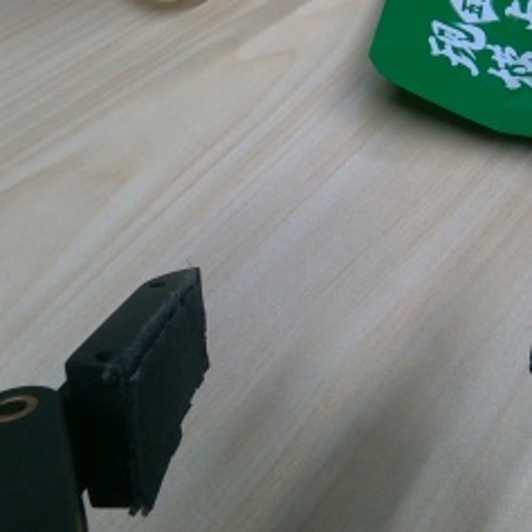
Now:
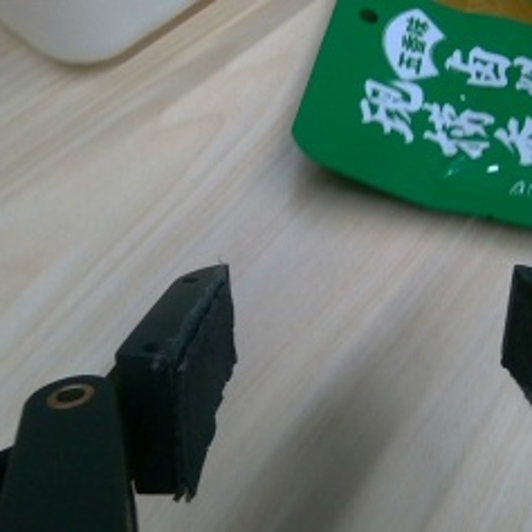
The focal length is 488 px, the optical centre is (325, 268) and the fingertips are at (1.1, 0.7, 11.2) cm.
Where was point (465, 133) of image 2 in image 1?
[528, 70]
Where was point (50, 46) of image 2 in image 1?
out of view
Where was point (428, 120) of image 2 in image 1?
[491, 58]
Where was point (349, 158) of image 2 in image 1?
[421, 85]
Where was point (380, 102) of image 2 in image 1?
[446, 39]
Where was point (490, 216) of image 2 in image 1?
out of view
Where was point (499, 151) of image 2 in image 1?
out of view
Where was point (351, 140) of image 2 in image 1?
[421, 70]
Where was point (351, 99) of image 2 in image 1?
[420, 35]
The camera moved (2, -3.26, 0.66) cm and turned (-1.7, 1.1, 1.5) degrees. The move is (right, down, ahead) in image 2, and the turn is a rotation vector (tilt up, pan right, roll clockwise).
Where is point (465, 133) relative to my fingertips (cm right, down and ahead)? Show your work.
Same point in image 1: (528, 70)
Lens distortion: small
With the camera's turn undone = (528, 70) rotated by (1.7, -1.1, -1.5) degrees = (514, 49)
Disparity in y = 49 - 133 = -84 px
Pixels from centre = 49 - 268 = -219 px
Depth = (focal length · move down - pixels from centre · move ahead) / disparity = (488 · (-3.26) - (-219) · 0.66) / (-84) = (-1590.88 - (-144.54)) / (-84) = -1446.34 / (-84) = 17.2 cm
Right of the camera = (x - centre x) · depth / focal length = (465 - 325) · 17.2 / 488 = 4.9 cm
Down from the camera = (y - centre y) · depth / focal length = (133 - 268) · 17.2 / 488 = -4.8 cm
Offset = (right, down, depth) - fingertips = (4.9, -4.8, 17.2) - (1.1, 0.7, 11.2) = (3.8, -5.5, 6.0) cm
Between the fingers? no
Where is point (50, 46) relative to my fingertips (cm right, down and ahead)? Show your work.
Same point in image 1: out of view, so can't triangulate
Depth by eye ≈ 16.9 cm
Right of the camera = (x - centre x) · depth / focal length = (50 - 325) · 16.9 / 488 = -9.5 cm
Down from the camera = (y - centre y) · depth / focal length = (46 - 268) · 16.9 / 488 = -7.7 cm
Offset = (right, down, depth) - fingertips = (-9.5, -7.7, 16.9) - (1.1, 0.7, 11.2) = (-10.6, -8.4, 5.7) cm
Between the fingers? no
